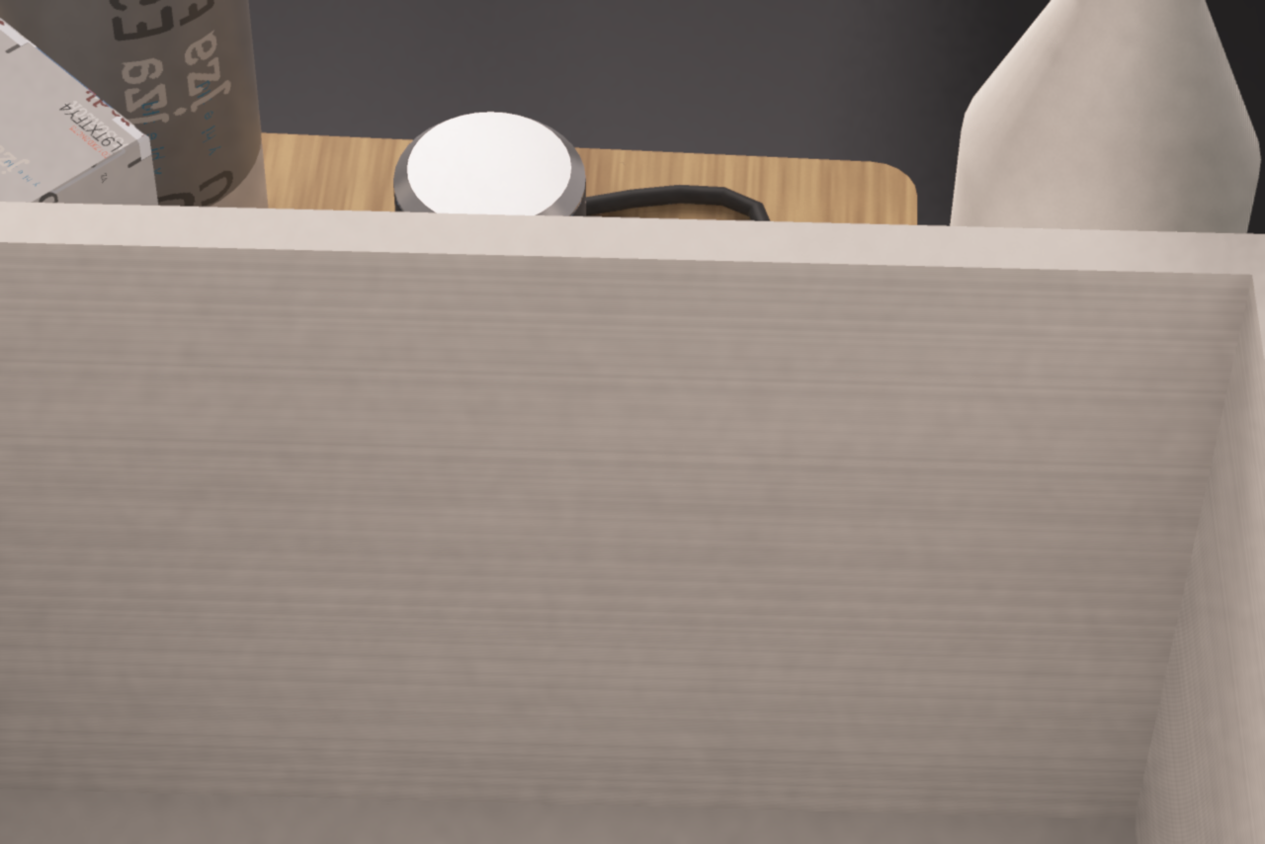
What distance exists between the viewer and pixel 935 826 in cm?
91.8

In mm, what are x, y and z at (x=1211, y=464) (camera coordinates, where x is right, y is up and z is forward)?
(142, -10, 808)

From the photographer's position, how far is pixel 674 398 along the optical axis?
0.80 metres

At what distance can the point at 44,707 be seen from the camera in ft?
2.93

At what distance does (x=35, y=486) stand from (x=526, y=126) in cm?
18.0

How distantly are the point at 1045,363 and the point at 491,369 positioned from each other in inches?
5.20

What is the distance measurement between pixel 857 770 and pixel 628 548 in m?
0.11

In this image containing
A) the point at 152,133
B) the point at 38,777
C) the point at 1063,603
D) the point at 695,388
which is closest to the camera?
the point at 695,388

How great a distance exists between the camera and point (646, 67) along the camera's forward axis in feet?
7.56

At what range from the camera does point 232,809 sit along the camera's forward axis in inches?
36.17

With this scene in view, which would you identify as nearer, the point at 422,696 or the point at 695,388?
the point at 695,388

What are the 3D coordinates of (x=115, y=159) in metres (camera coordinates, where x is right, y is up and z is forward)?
(-0.127, 0.065, 0.809)

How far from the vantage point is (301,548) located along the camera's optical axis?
2.759 ft

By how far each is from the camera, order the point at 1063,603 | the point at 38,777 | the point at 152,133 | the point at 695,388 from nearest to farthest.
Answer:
the point at 695,388
the point at 1063,603
the point at 38,777
the point at 152,133

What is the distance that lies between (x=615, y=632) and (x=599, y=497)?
0.05 metres

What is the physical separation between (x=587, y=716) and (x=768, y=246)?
0.18 meters

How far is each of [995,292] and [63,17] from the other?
32.9 centimetres

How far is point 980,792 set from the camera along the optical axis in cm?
91.2

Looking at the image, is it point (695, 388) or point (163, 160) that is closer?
point (695, 388)

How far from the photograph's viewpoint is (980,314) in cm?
77.1

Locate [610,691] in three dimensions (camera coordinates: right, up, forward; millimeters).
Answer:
(-6, -72, 882)

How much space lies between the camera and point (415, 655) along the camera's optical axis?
0.87 m

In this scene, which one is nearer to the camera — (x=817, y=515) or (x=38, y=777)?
(x=817, y=515)
